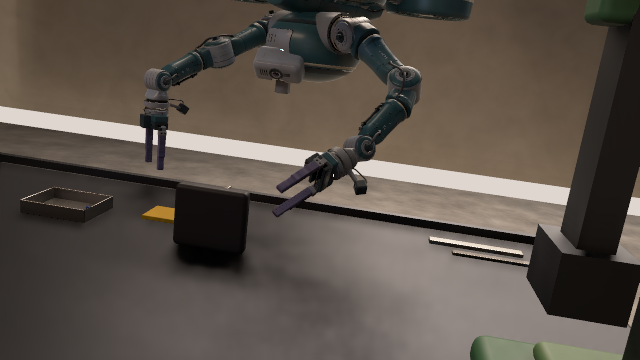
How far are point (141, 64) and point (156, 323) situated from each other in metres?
6.26

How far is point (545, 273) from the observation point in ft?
1.96

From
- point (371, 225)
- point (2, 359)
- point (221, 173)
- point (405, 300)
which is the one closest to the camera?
point (2, 359)

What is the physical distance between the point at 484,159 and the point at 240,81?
2.98m

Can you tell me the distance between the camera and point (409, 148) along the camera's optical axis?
629.7cm

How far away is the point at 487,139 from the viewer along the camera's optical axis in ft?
20.17

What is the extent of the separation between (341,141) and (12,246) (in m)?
5.48

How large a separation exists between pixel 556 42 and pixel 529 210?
2065 mm

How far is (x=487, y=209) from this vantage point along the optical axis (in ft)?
15.73

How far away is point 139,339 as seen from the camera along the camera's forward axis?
756 mm

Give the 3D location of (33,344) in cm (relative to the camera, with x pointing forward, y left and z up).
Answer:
(71.6, 37.9, -21.8)

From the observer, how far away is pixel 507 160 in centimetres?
616.7

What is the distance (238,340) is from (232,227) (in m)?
0.33

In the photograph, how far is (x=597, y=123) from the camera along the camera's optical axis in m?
0.56

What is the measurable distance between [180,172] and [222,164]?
1.853ft

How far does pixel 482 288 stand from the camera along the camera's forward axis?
1071 millimetres

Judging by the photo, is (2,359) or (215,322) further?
(215,322)

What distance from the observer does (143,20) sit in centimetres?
641.3

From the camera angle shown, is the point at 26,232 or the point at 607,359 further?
the point at 26,232

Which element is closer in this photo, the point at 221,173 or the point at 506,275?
the point at 506,275

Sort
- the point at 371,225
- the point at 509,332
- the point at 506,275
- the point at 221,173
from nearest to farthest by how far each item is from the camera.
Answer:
the point at 509,332 → the point at 506,275 → the point at 371,225 → the point at 221,173

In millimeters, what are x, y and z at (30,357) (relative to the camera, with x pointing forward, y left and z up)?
(688, 368, -226)

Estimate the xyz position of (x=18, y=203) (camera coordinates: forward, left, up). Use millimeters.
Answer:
(1229, 685, -53)
